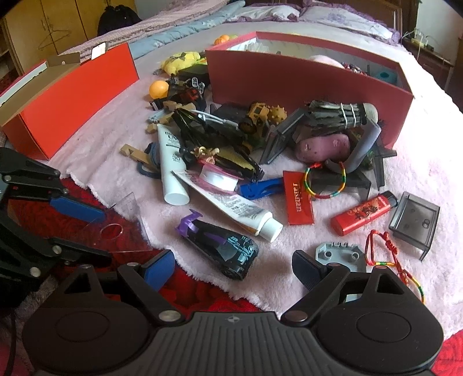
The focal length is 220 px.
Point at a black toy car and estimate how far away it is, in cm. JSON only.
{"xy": [222, 248], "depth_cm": 15.9}
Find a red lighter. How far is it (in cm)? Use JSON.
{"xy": [364, 214], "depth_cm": 17.0}
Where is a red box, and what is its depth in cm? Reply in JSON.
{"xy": [303, 83], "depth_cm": 21.7}
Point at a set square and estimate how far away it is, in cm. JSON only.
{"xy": [121, 228], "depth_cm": 19.5}
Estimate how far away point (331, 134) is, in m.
0.203
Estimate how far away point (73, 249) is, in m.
0.124
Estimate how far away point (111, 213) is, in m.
0.206
